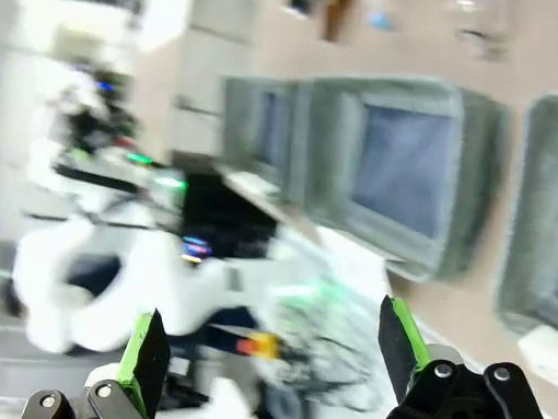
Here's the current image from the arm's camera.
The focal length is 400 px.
* **the CAN basket seen at column 521, row 204 depth value:** 32.5 cm
* **estimated depth of pixel column 188, row 391:** 278.4 cm
* **pixel column 268, row 42 → the CAN basket seen at column 521, row 204 length:** 79.3 cm
* **pixel column 113, row 14 distance to camera:** 434.0 cm
